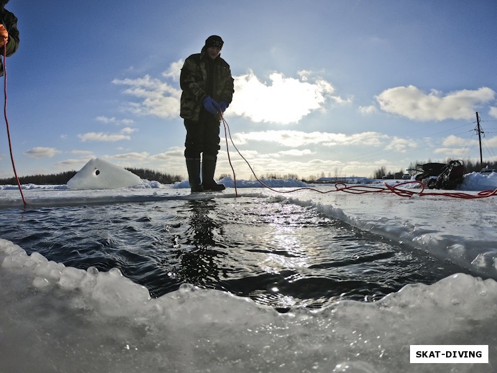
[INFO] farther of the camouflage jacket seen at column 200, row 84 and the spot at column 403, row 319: the camouflage jacket seen at column 200, row 84
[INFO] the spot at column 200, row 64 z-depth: 12.1 ft
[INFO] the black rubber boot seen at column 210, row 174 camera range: 12.8 ft
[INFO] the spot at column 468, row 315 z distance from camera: 3.4 ft
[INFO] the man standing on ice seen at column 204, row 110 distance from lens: 12.4 ft
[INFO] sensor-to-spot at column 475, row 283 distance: 3.6 ft
